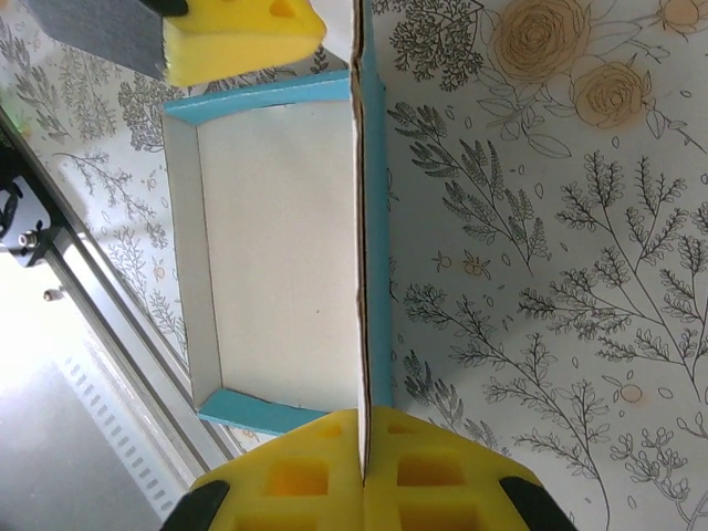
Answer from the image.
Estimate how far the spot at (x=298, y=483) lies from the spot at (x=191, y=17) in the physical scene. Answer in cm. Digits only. 8.9
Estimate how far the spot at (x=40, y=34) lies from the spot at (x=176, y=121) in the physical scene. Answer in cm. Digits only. 16.4
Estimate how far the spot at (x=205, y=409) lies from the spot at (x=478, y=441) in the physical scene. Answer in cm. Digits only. 17.5
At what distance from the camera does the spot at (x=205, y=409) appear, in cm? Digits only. 28.6
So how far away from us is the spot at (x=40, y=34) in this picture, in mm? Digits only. 320
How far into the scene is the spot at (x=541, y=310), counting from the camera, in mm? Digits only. 216
